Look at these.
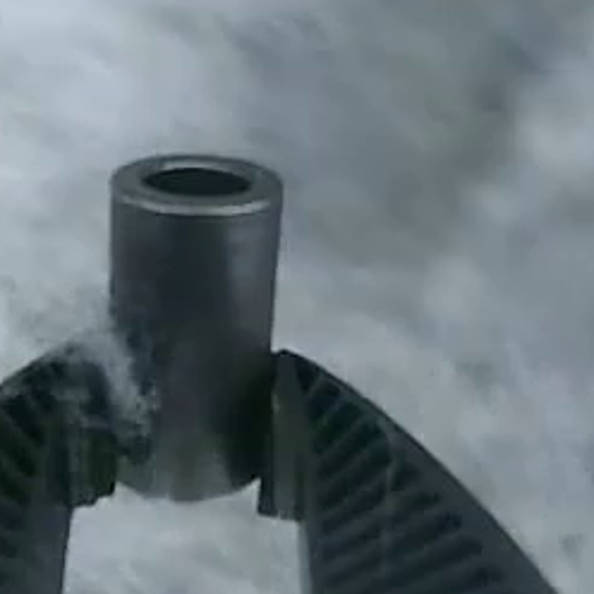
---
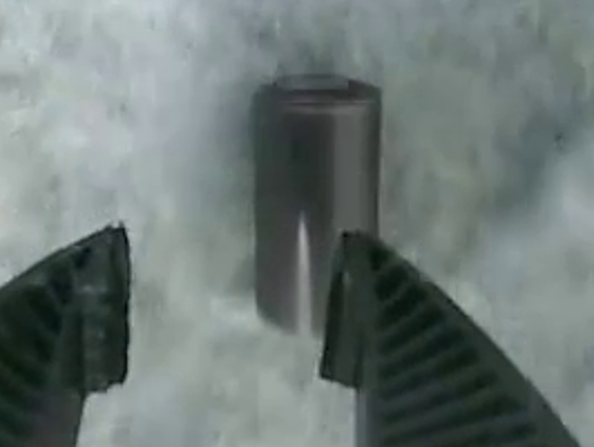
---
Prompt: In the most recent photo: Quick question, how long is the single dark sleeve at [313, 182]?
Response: 0.038 meters

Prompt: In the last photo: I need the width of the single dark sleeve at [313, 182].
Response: 0.018 meters

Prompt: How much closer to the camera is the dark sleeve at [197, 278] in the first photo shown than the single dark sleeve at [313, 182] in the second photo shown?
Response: 0.033 meters

